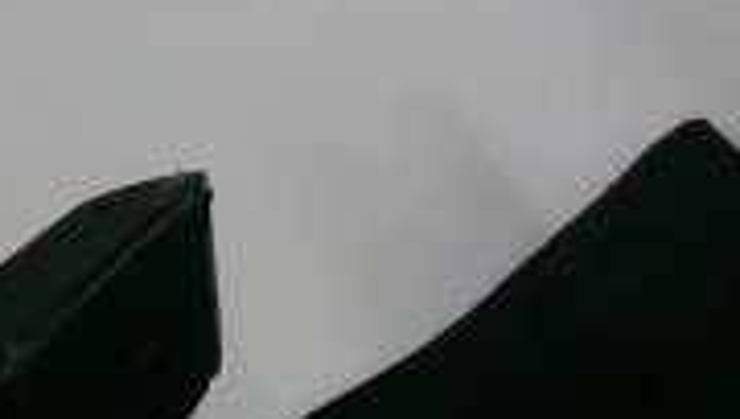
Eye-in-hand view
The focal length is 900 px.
> Please tell me the depth of the point at 240,396 as seen from the camera.
Around 15.5 cm.
> The point at 121,388 further away than the point at 318,162? Yes or no?
No.
> Would the point at 277,55 be farther from the viewpoint than the point at 515,129? Yes or no?
Yes.
> Would the point at 552,182 be more than 22 cm from the camera in this shot? Yes or no?
No.
> The point at 520,236 — depth?
Around 14.9 cm.
